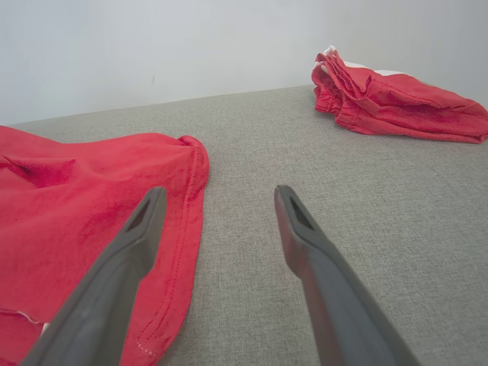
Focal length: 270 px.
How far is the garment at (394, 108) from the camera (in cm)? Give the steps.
Physical span ≈ 19.6 cm
Endpoints: (312, 77), (482, 141)
Span in the image = √((482 - 312)² + (141 - 77)²) = 182 px
Depth = focal length · physical span / span in the image = 270 · 19.6 / 182 = 29.1 cm
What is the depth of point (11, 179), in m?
0.24
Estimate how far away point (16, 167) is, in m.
0.26
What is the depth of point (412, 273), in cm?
17.1
